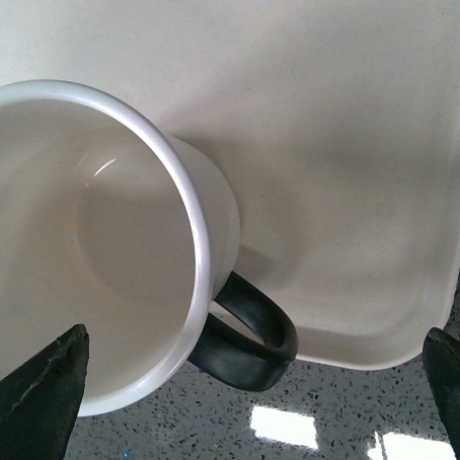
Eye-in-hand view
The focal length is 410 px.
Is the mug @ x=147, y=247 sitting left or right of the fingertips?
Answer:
The mug @ x=147, y=247? left.
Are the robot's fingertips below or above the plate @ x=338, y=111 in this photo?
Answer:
In the photo, the robot's fingertips are below the plate @ x=338, y=111.
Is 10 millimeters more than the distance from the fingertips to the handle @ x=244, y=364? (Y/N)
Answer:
N
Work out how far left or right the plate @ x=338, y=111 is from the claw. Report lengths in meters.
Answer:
Looks like 0.042 meters to the right.
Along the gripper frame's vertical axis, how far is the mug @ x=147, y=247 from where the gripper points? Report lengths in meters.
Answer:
It's 0.029 meters down in the gripper's frame.
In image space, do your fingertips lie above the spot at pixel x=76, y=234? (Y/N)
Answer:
N.
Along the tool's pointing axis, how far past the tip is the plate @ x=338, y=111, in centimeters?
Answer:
Around 10.5 centimeters to go.
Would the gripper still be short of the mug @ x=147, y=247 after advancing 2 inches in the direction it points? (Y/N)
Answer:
Y
